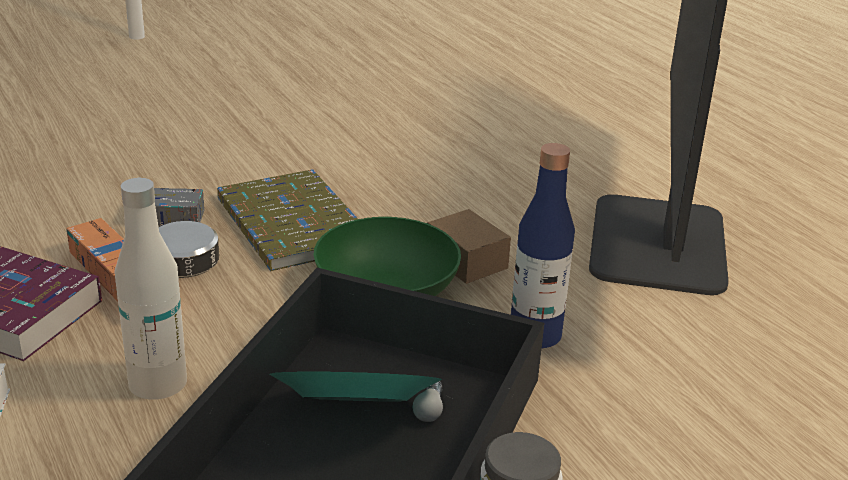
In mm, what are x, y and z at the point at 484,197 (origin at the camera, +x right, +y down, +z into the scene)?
(84, -59, 1523)

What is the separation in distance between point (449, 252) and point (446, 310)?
17.1 centimetres

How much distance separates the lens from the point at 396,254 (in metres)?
1.356

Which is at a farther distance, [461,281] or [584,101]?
[584,101]

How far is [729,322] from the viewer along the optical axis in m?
1.280

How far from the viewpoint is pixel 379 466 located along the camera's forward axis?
3.416 feet

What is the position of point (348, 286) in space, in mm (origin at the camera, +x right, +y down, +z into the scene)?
(-82, 51, 1192)

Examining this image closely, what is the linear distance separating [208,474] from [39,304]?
0.316 m

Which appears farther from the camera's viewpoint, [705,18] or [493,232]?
[493,232]

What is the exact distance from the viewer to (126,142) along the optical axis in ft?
5.344

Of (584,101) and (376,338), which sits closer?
(376,338)

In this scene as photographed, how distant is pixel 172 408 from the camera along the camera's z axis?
1.107 meters

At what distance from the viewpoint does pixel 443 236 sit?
4.366ft

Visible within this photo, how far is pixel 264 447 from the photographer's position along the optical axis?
105.8 centimetres

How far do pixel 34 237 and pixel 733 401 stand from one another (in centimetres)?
86.7

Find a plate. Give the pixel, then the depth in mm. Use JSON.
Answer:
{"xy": [355, 385], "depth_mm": 1005}

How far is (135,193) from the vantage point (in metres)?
1.015

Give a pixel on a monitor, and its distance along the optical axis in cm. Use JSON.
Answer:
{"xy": [644, 221], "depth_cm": 146.1}

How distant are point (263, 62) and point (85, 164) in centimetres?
46.2
